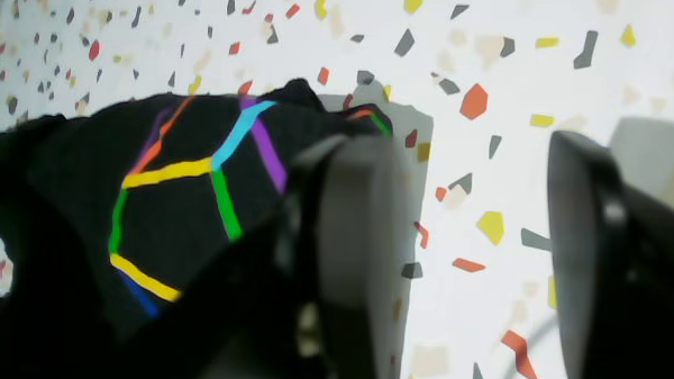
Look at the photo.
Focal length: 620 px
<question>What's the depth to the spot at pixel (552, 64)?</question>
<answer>21.6 cm</answer>
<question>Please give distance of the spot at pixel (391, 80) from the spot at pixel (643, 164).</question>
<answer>11.3 cm</answer>
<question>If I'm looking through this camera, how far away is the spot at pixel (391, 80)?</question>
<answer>26.2 cm</answer>
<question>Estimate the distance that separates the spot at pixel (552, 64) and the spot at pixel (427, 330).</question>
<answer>11.1 cm</answer>
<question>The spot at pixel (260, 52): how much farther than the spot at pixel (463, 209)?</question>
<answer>8.7 cm</answer>
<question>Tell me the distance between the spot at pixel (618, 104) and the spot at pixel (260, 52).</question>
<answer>18.3 cm</answer>
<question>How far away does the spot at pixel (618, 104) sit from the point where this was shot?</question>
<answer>19.8 cm</answer>
